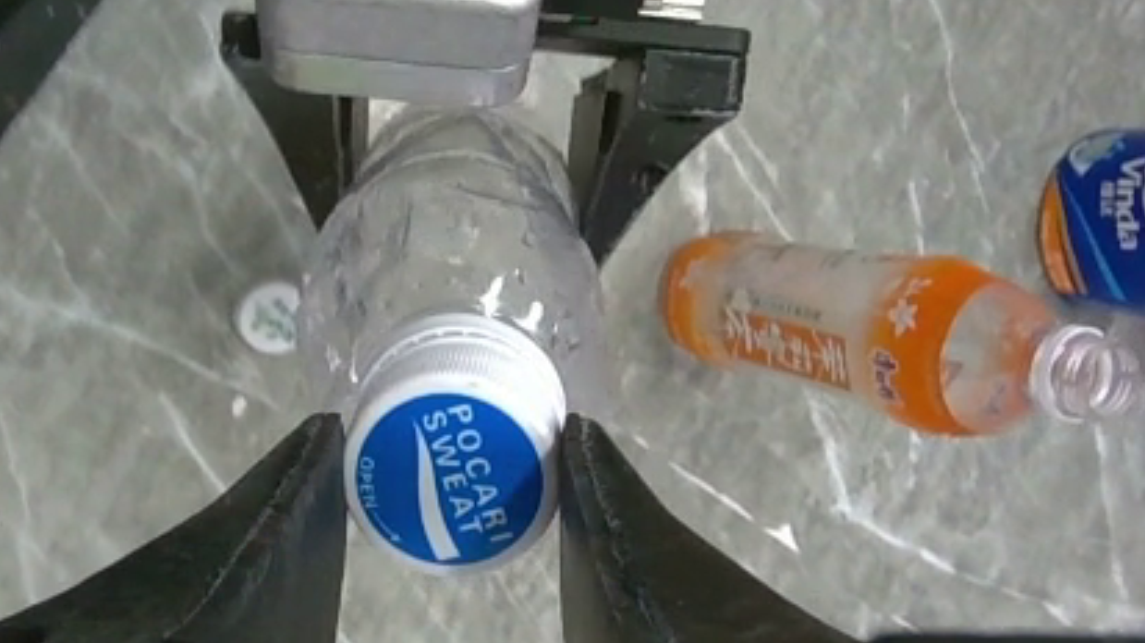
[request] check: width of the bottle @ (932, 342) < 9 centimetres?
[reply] yes
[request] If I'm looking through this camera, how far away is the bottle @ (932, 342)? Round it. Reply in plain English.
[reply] I'd estimate 36 centimetres.
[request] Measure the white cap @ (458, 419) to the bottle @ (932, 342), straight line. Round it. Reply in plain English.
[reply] Roughly 27 centimetres.
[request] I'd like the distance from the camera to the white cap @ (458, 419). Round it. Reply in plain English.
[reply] The white cap @ (458, 419) sits about 14 centimetres away.
